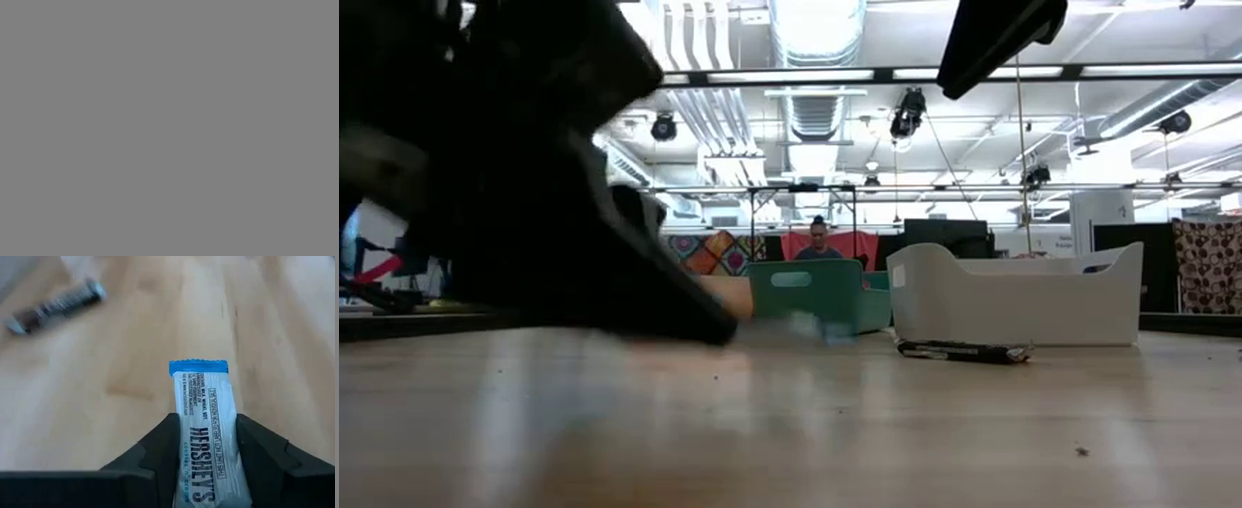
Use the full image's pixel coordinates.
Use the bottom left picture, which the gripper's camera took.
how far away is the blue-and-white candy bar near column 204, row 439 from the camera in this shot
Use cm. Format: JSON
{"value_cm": 9.2}
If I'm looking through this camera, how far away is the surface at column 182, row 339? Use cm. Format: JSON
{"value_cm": 17.8}
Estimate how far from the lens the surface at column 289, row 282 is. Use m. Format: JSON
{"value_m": 0.225}
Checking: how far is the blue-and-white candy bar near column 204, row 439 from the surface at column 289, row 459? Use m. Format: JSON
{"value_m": 0.036}
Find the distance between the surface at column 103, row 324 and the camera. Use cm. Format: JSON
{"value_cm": 19.6}
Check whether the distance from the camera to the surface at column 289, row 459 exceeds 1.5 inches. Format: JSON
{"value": true}
